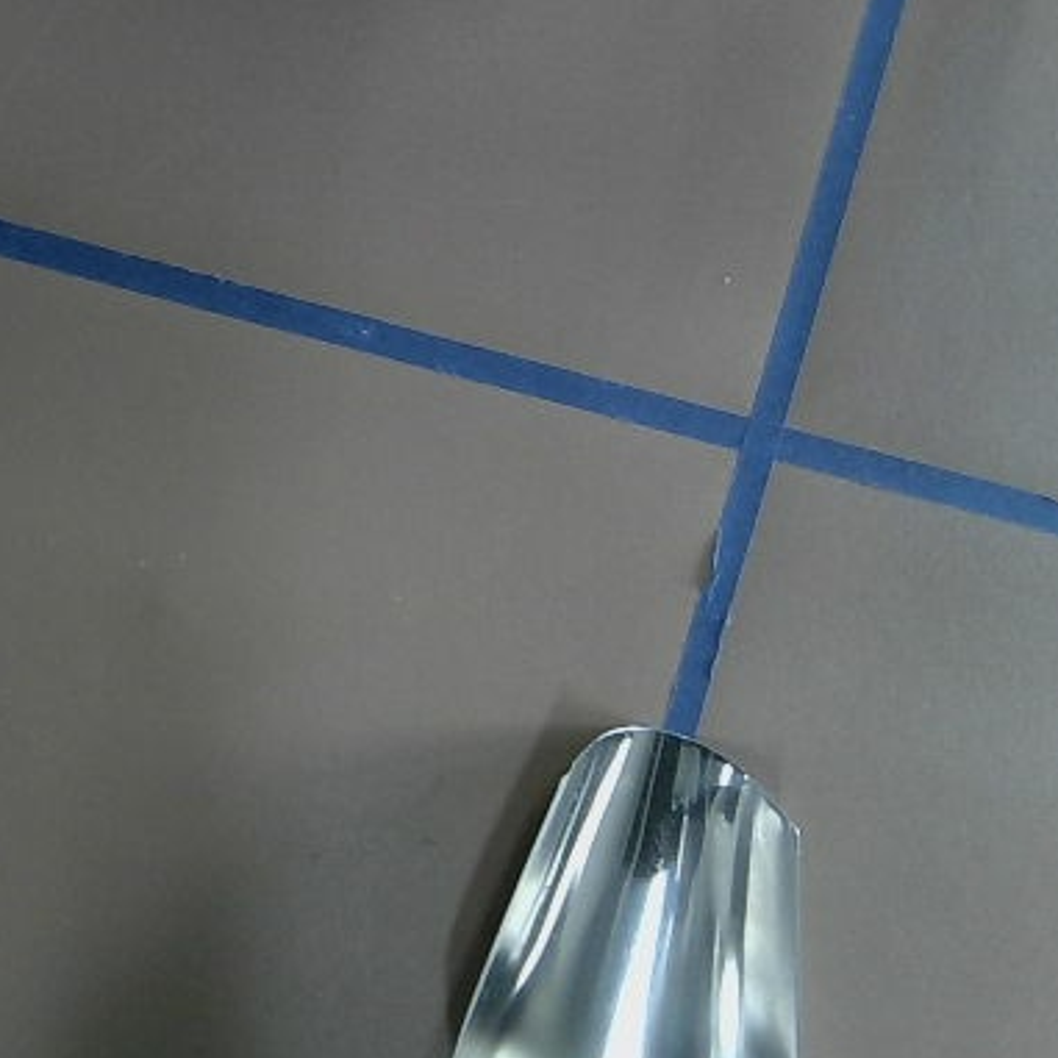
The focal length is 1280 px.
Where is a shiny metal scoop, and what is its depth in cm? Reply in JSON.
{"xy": [631, 1006], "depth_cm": 35.1}
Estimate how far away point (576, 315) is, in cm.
36.5
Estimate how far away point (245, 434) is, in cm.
36.4
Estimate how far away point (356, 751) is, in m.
0.370
